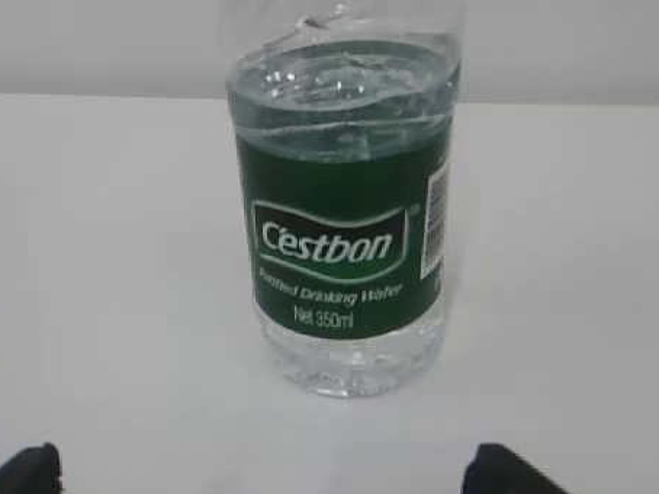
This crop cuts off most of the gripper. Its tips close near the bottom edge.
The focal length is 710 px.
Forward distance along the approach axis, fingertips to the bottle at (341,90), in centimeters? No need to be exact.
7
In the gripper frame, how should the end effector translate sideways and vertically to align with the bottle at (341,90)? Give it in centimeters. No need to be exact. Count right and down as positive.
[2, -5]
